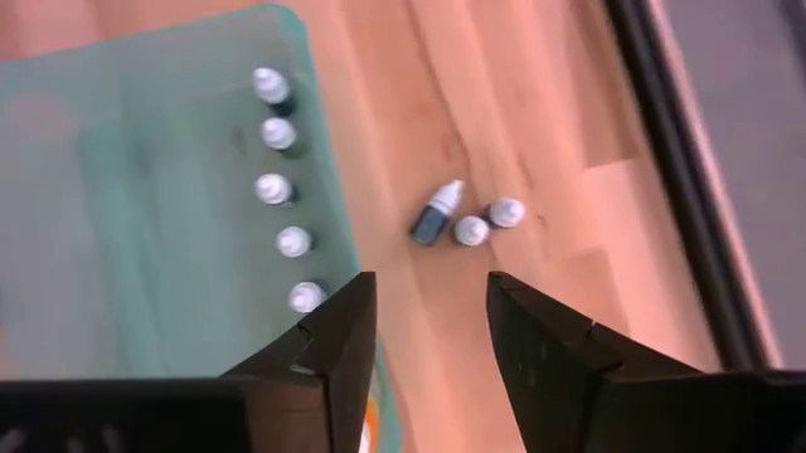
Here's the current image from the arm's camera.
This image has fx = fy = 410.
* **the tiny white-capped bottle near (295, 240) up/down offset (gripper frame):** 4 centimetres down
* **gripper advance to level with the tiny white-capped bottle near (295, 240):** 12 centimetres
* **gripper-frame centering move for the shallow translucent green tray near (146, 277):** 18 centimetres left, 7 centimetres down
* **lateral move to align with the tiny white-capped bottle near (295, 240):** 7 centimetres left
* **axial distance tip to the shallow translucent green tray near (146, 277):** 15 centimetres
